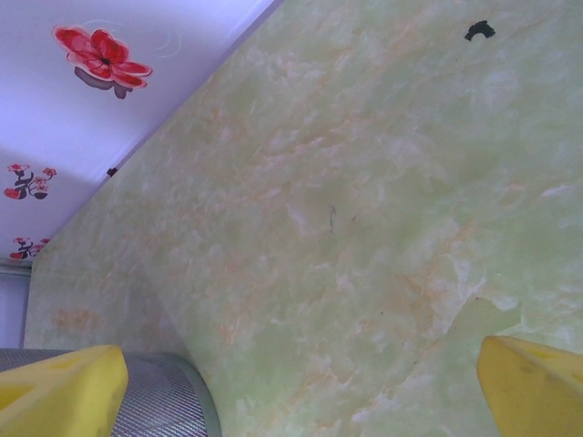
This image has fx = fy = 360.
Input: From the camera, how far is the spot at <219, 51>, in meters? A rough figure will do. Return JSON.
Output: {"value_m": 0.50}
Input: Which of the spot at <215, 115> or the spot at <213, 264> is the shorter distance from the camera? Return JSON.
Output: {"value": "spot at <213, 264>"}
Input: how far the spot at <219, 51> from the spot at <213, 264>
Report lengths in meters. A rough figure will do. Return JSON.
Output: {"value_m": 0.30}
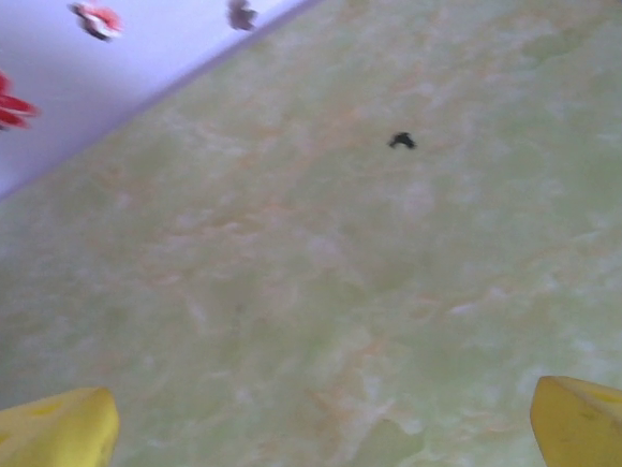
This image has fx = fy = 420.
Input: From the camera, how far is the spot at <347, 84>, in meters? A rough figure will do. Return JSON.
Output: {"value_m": 0.38}
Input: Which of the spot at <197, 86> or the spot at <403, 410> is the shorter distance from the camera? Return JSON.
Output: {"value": "spot at <403, 410>"}
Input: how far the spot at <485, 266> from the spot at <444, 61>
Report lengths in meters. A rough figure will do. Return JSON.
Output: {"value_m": 0.19}
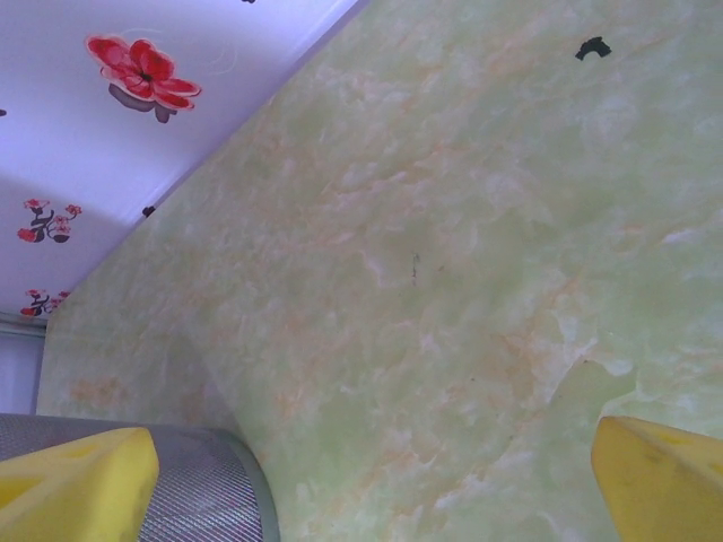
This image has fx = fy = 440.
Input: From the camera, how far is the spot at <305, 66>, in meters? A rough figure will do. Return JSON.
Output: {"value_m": 0.50}
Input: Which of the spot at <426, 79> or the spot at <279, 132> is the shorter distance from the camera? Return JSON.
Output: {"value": "spot at <426, 79>"}
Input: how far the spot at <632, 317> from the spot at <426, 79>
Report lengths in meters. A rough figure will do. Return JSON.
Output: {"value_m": 0.25}
